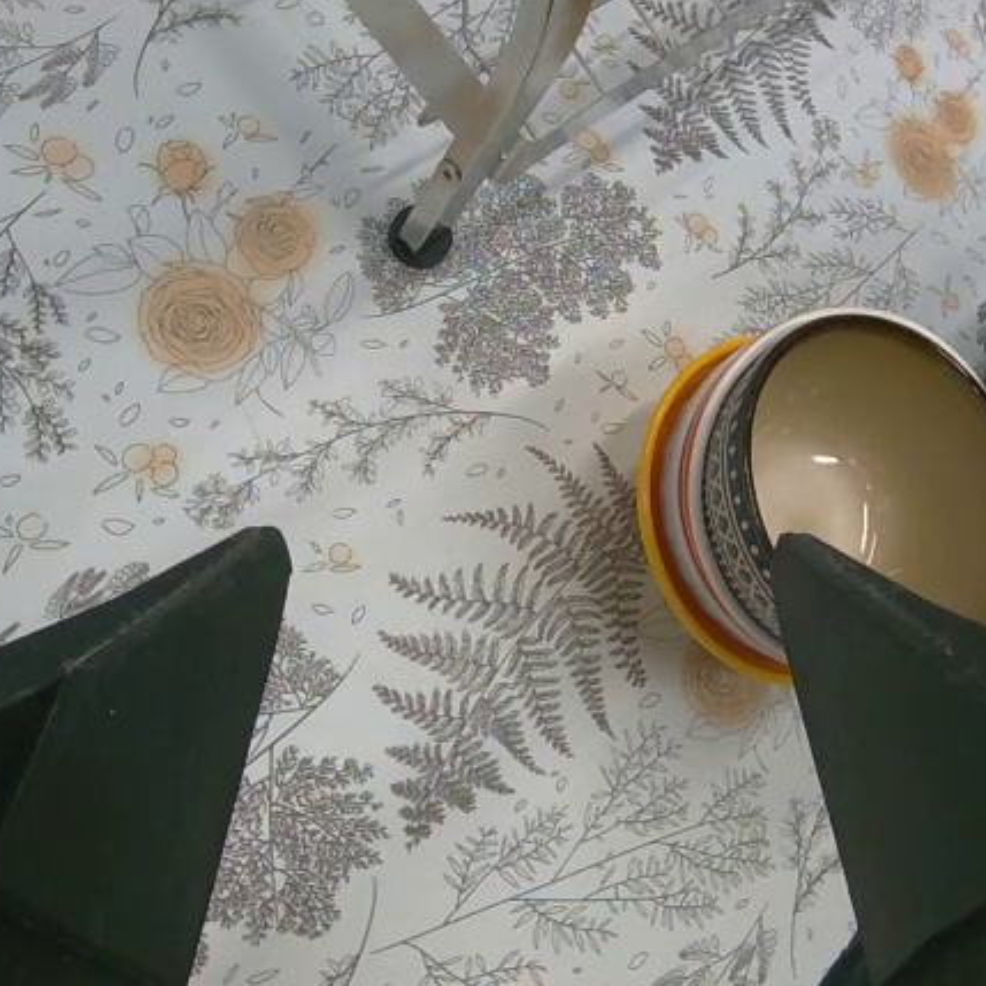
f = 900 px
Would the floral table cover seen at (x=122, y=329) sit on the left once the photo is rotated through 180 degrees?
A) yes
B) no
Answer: B)
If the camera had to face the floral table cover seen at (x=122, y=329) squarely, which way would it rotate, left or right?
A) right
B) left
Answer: B)
